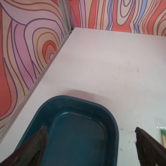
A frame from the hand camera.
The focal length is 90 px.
Query: What's the front-to-back distance from the spot at pixel 153,85 to the spot at pixel 74,39, relative to the camera, in centimetres? Number only.
Result: 16.9
Query: What's the front-to-back distance from the storage box located at 114,123 to the spot at pixel 135,34, relative to the camera, in centimetres? Number only.
Result: 23.1
Query: What's the front-to-back distance from the spot at pixel 2,25 to the spot at pixel 38,37, relative to the camera, in centimetres? Number only.
Result: 10.8
Query: What's the front-to-back distance from the spot at pixel 39,156 to the spot at pixel 56,153, relative to the camera, in centimetres? Number only.
Result: 12.6
Query: From the storage box located at 114,123, how far is the spot at pixel 2,25, in centimetres? Number only.
Result: 34.0
Query: how far is it the spot at pixel 38,37 to the spot at pixel 74,39
Report lengths in centimetres. Number only.
Result: 14.5
